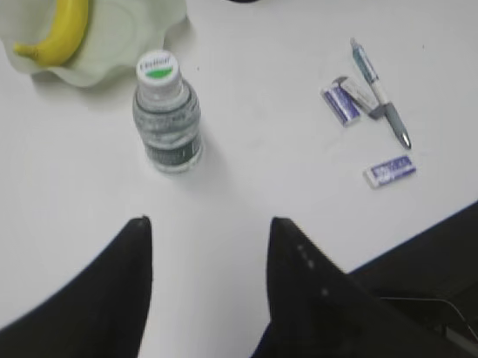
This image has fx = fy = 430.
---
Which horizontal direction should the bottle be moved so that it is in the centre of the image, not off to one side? Right.
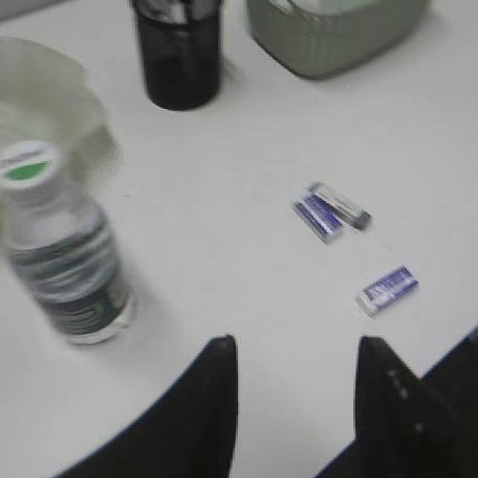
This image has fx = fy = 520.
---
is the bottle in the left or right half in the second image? Left.
